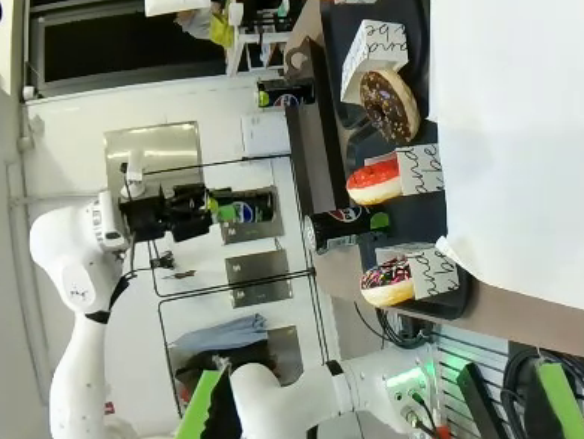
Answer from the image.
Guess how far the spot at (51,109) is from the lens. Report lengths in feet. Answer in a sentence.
I'd estimate 10.1 feet.
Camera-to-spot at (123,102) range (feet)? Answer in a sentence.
The camera is 10.4 feet from the spot at (123,102).
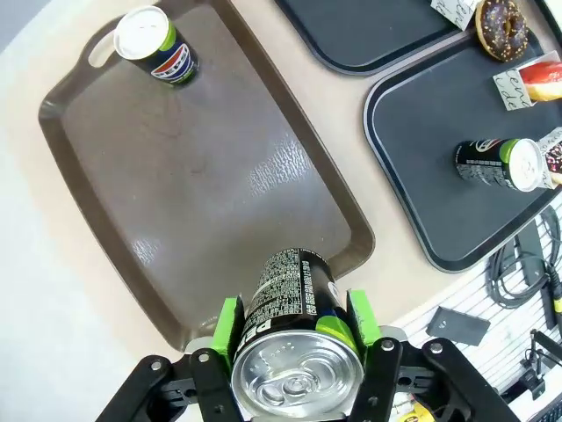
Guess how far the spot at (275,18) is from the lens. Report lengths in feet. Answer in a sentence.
I'd estimate 1.1 feet.
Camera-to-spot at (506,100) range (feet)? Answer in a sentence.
The camera is 1.1 feet from the spot at (506,100).
